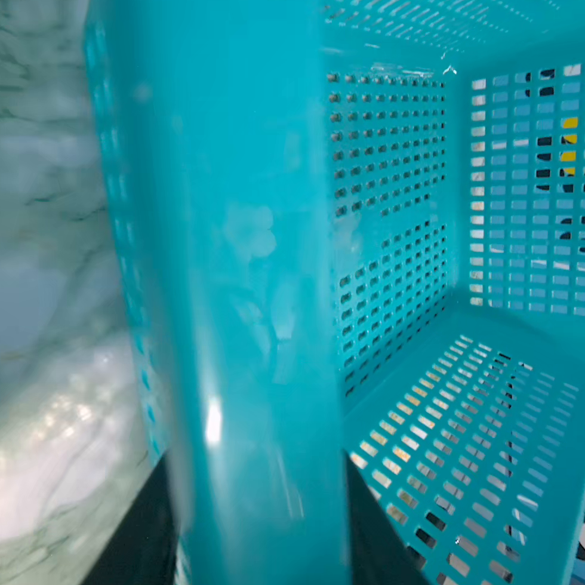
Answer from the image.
[request] I'm teleoperating. How do I nudge the gripper in its own frame to get to the teal basket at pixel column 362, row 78?
Options: 2 inches right, then 2 inches down, then 7 inches forward | 2 inches left, then 2 inches down, then 7 inches forward | 2 inches left, then 2 inches up, then 7 inches forward | 2 inches right, then 2 inches up, then 7 inches forward
[reply] 2 inches right, then 2 inches up, then 7 inches forward
